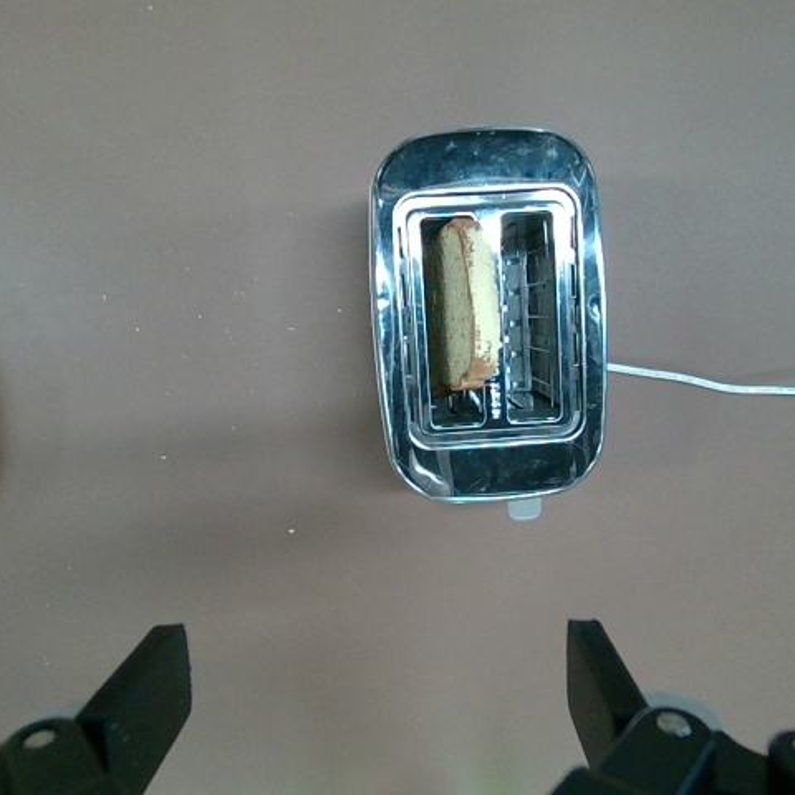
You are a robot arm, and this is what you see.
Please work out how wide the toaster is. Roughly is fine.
6 inches
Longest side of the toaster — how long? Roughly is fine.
10 inches
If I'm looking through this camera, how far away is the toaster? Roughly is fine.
17 inches
